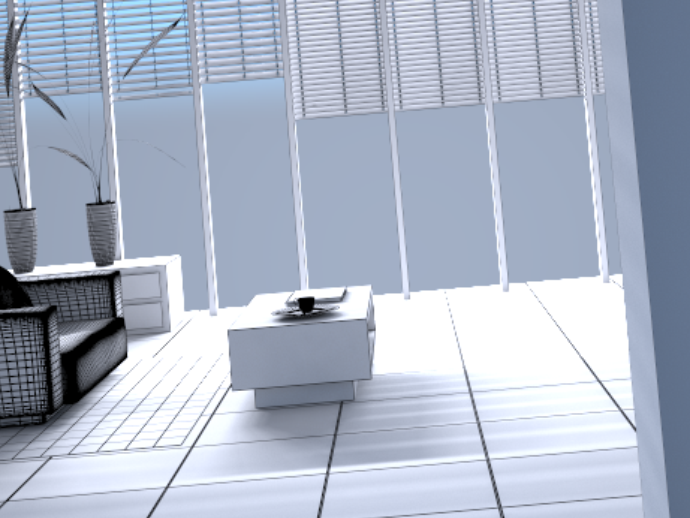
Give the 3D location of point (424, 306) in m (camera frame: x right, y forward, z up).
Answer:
(0.55, 9.18, -0.31)

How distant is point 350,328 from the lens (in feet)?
20.5

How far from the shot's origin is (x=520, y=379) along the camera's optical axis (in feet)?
21.3

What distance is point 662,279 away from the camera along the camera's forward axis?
3.30 m

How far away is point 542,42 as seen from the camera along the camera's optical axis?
372 inches

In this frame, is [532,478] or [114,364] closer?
[532,478]

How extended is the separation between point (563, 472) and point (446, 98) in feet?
16.6

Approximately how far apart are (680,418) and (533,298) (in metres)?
5.75

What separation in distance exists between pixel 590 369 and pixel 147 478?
7.68ft

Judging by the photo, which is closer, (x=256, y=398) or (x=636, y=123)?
(x=636, y=123)

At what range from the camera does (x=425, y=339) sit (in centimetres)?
787

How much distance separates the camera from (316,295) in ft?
23.0

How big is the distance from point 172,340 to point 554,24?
3.49m

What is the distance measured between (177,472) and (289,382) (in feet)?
3.35

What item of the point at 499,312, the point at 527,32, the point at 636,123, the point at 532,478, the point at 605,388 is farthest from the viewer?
the point at 527,32

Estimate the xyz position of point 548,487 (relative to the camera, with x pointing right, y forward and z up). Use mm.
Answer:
(703, 4697, -773)

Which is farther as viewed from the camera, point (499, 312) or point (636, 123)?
point (499, 312)

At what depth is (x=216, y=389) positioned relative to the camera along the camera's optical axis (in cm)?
694

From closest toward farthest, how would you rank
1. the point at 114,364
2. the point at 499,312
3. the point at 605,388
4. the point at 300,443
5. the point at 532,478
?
the point at 532,478
the point at 300,443
the point at 605,388
the point at 114,364
the point at 499,312

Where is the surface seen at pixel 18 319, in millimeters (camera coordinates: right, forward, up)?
(-1507, 6317, -267)

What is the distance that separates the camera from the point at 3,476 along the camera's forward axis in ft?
18.3

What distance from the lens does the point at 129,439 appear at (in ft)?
19.8

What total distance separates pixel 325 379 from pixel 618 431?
4.95 ft
